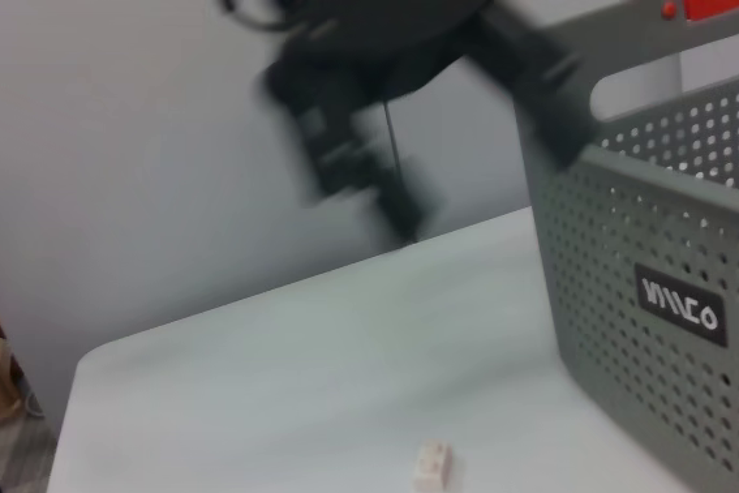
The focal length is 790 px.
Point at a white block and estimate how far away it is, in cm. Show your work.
Pixel: (432, 467)
Endpoints: (416, 464), (449, 470)
Apparent span = sqrt((449 - 416)^2 + (470 - 464)^2) = 34 px
True span: about 1.9 cm
Distance = focal length * true span / apparent span = 790 * 1.9 / 34 = 44.1 cm
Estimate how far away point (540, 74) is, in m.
0.348
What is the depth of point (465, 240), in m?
0.708
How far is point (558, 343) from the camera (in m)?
0.469
